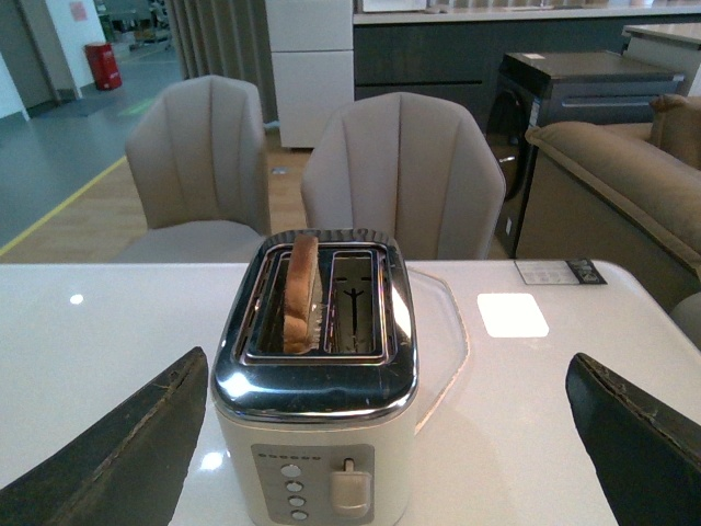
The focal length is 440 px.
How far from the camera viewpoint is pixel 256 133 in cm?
134.4

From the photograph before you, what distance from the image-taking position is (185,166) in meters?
1.45

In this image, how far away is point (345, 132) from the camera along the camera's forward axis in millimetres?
1096

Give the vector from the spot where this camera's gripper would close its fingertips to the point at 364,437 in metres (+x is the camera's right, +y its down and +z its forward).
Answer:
(0.001, 0.089, 0.185)

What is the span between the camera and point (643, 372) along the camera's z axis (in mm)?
556

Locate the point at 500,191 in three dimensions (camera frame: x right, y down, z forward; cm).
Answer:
(35.7, -18.3, 103.9)

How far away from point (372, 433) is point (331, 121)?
0.95 meters

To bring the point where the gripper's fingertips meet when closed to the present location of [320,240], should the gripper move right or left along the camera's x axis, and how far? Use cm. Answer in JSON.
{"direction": "left", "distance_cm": 3.9}

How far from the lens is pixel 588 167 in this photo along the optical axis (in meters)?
1.40

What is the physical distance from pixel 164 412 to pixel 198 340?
57.3cm

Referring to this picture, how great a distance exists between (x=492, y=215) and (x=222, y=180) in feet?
2.90

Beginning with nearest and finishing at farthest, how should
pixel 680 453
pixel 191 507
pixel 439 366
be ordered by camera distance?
pixel 680 453, pixel 191 507, pixel 439 366

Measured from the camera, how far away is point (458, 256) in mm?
1156

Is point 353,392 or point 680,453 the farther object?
point 353,392

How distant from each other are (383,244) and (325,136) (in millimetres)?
715

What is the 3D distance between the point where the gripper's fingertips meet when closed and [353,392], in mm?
198

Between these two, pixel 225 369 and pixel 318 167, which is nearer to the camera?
pixel 225 369

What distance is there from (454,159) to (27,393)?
962mm

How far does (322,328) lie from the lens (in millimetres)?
348

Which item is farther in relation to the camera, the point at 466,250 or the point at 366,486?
the point at 466,250

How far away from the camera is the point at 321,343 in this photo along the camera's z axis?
33.3 cm

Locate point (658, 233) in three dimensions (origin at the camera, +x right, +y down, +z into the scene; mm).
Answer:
(775, -85, 1085)

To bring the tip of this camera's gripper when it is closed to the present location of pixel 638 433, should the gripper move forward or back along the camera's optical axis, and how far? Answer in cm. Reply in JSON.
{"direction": "back", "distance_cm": 2.2}

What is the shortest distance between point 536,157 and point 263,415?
1835 mm

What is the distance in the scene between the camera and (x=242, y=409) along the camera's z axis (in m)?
0.28

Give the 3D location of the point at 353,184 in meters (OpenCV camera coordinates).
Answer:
(0.007, -0.216, 1.131)

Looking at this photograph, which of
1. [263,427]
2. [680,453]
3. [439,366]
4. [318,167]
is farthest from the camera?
[318,167]
